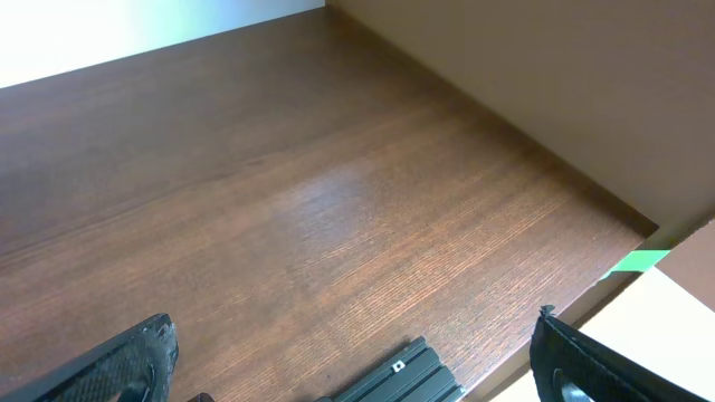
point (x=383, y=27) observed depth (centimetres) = 77.2
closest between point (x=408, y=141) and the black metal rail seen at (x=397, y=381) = black metal rail seen at (x=397, y=381)
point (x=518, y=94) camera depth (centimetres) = 56.1
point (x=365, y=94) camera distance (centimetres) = 64.3
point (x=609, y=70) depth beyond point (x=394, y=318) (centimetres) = 6.1
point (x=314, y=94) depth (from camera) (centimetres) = 63.9
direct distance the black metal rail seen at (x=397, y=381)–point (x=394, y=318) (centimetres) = 6.6
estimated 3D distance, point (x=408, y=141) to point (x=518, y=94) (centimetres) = 18.7
